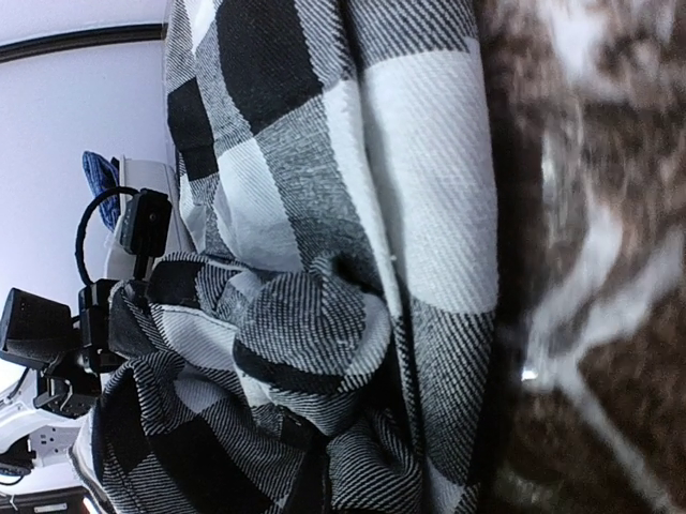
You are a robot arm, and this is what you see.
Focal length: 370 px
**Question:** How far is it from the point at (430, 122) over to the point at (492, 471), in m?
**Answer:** 0.065 m

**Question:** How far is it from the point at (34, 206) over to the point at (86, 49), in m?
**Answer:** 0.340 m

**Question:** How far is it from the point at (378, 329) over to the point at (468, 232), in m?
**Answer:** 0.028 m

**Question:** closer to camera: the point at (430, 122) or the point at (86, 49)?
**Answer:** the point at (430, 122)

